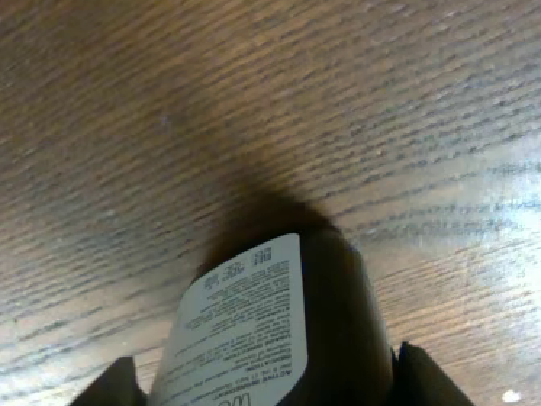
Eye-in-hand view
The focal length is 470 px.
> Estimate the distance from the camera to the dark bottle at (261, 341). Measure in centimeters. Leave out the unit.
8.4
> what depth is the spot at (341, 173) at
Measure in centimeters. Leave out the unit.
12.0
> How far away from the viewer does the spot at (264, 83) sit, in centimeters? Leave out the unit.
11.1
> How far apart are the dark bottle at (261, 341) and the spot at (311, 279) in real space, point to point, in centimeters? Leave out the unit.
1.9
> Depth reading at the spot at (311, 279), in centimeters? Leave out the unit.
9.7
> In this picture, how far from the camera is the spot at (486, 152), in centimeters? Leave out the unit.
11.7
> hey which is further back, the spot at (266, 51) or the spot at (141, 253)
spot at (141, 253)
